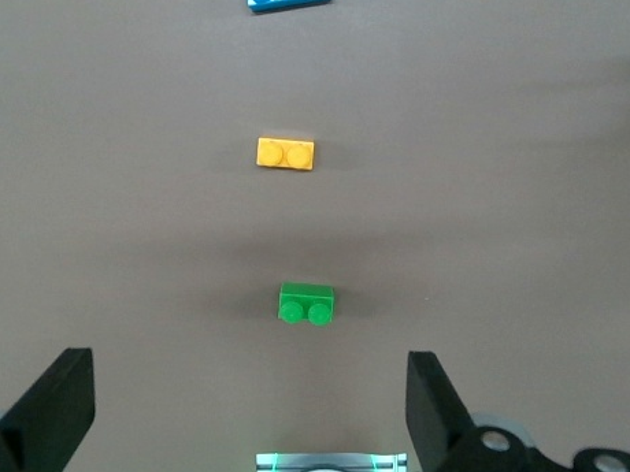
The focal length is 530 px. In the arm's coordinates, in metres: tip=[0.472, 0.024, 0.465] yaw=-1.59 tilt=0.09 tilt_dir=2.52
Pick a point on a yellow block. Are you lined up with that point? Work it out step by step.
Yellow block: pixel (277, 152)
Where the gripper would land: (297, 153)
Offset right in the image ≈ -0.022 m
Offset up in the image ≈ 0.002 m
Image right, in the arm's axes = (cos(yaw), sin(yaw)) = (cos(-1.59), sin(-1.59)) = (-0.019, -1.000)
Image up, in the arm's axes = (-sin(yaw), cos(yaw)) = (1.000, -0.019)
Move = offset right × image right + offset up × image up = -0.022 × (-0.019, -1.000) + 0.002 × (1.000, -0.019) = (0.002, 0.022) m
New position = tip + move = (0.472, 0.024) + (0.002, 0.022) = (0.474, 0.046) m
Length of the move = √(0.002² + 0.022²) = 0.022 m
Lined up (within 0.02 m)? 0.022 ≥ 0.02, so no
